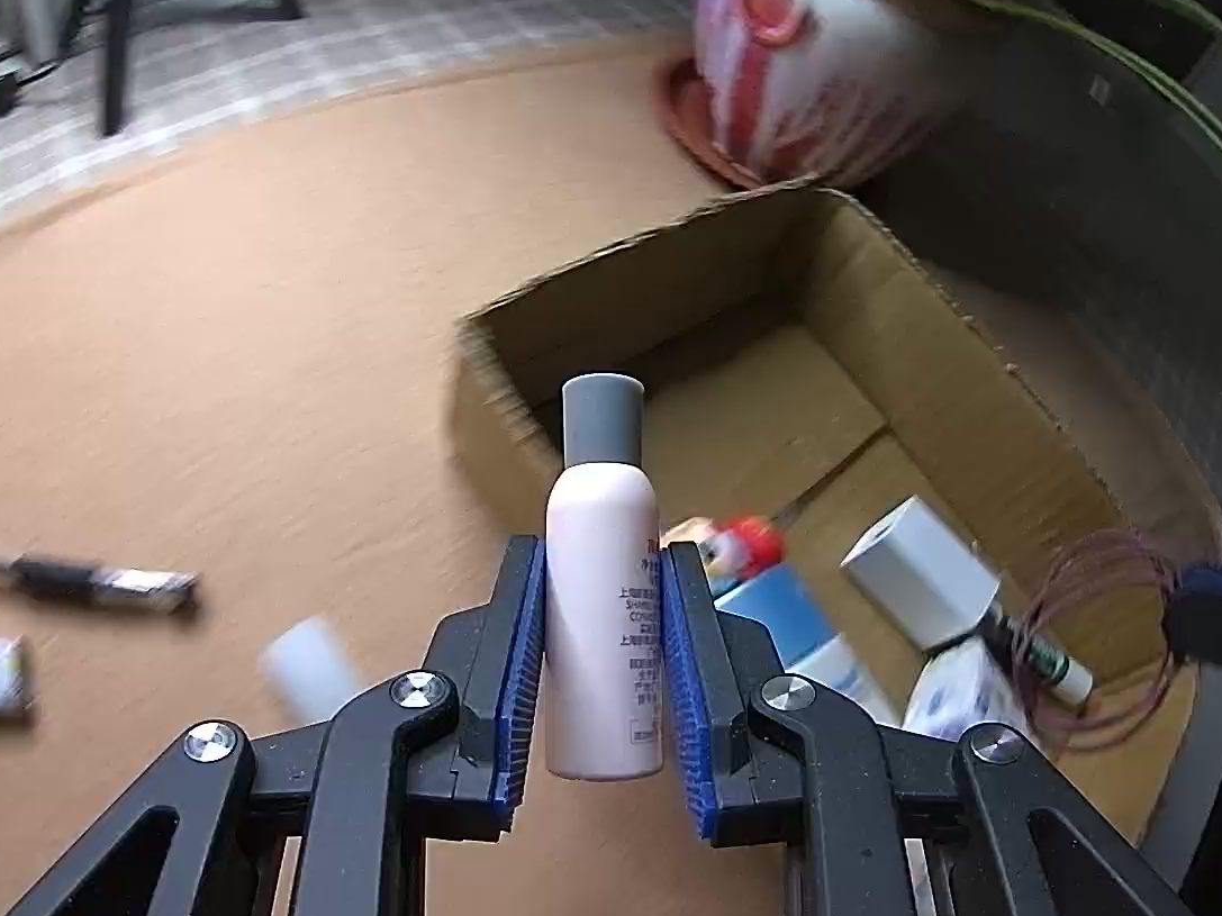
[request] Given the pale pink bottle and the worktop, return the one closer to the camera.
[reply] the pale pink bottle
[request] Determine whether the pale pink bottle is wider than 1.5 inches. True or false?
[reply] false
